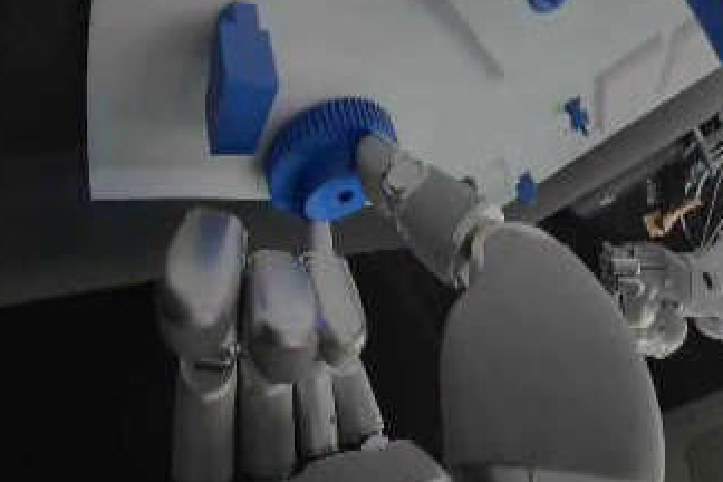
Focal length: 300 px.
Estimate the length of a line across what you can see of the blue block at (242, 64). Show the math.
Physical size ≈ 3.2 cm
Endpoints: (242, 3), (242, 155)
Apparent size = 155 - 3 = 152 px
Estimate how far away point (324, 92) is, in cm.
10.3
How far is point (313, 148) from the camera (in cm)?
11.0
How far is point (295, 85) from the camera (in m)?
0.10
